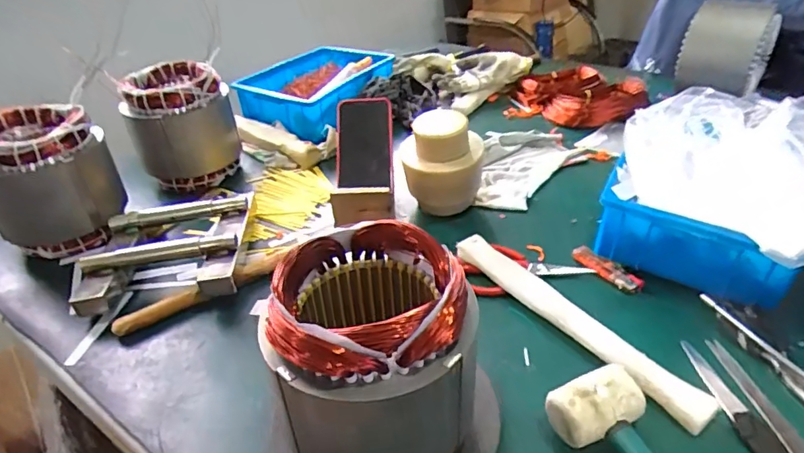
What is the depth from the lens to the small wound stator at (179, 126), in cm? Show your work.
Edge pixels: (179, 60), (179, 191)
Actual span across the view ~ 20.1 cm
Span in the image = 191 - 60 = 131 px
Focal length ~ 510 px
Depth = focal length * actual span / span in the image = 510 * 20.1 / 131 = 78.3 cm
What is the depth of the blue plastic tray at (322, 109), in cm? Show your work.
Edge pixels: (245, 117), (394, 55)
Actual span across the view ~ 31.2 cm
Span in the image = sqrt((394 - 245)**2 + (117 - 55)**2) = 161 px
Depth = focal length * actual span / span in the image = 510 * 31.2 / 161 = 98.8 cm
